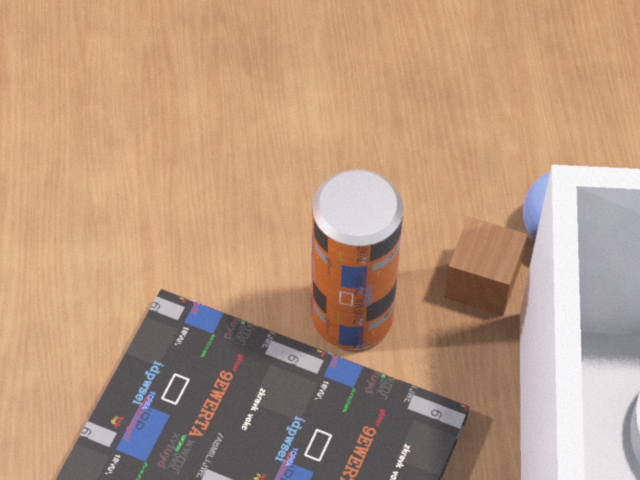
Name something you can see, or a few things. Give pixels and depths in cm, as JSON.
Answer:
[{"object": "block", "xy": [485, 265], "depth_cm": 109.7}]

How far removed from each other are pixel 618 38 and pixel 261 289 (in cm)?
32.7

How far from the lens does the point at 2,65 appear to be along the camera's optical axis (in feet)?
4.025

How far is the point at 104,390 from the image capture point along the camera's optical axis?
3.584ft

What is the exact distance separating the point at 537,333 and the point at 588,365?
0.104 metres

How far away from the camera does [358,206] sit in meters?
1.007

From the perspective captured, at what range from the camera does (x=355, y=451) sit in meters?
1.054

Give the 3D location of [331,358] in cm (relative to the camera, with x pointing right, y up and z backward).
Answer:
(0.7, -7.4, -108.7)

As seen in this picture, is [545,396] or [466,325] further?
[466,325]

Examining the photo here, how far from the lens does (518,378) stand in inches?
43.29

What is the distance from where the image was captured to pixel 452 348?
1110 mm

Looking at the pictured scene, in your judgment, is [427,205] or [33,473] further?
[427,205]

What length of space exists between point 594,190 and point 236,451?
10.57 inches

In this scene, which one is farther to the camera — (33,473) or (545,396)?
(33,473)

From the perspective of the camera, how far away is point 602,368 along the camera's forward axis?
43.33 inches

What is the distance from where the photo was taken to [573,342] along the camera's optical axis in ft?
3.019

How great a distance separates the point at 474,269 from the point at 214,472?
207 mm

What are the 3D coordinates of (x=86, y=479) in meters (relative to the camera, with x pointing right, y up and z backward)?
(-0.140, -0.143, -1.042)
